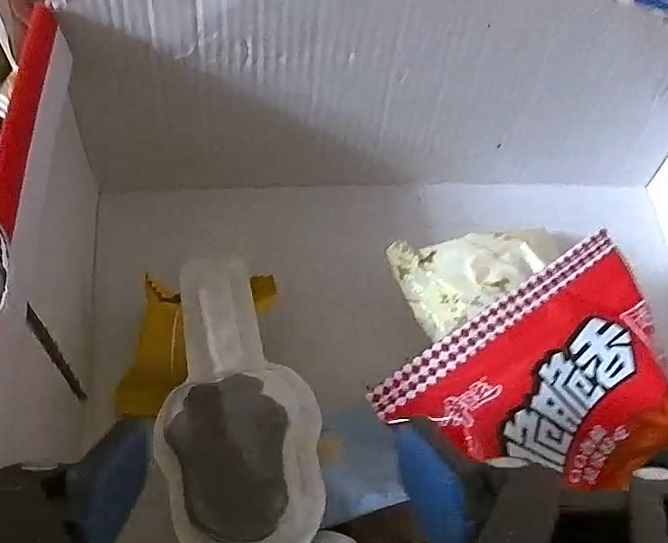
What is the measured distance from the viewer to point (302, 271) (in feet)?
0.911

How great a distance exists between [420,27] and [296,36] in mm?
45

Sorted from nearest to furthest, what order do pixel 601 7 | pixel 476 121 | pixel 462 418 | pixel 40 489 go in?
pixel 40 489 → pixel 462 418 → pixel 601 7 → pixel 476 121

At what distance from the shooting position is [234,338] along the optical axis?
22.1 cm

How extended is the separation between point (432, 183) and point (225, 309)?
12.3cm

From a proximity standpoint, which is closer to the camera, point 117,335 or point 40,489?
point 40,489

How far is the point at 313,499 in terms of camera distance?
183mm

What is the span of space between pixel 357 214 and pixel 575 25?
12.2cm

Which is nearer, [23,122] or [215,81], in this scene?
[23,122]

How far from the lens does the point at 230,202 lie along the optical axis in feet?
0.952

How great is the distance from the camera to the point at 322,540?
182 millimetres

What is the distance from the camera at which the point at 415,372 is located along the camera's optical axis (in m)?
0.220

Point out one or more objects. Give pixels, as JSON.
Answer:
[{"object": "clear pouch", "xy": [231, 444]}]

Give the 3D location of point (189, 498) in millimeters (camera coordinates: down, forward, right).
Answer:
(65, 183, -41)

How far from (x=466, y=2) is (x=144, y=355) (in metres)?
0.170

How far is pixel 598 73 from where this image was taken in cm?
25.5

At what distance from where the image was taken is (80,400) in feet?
0.764

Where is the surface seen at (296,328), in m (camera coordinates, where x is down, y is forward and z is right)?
(0.022, 0.265, -0.014)
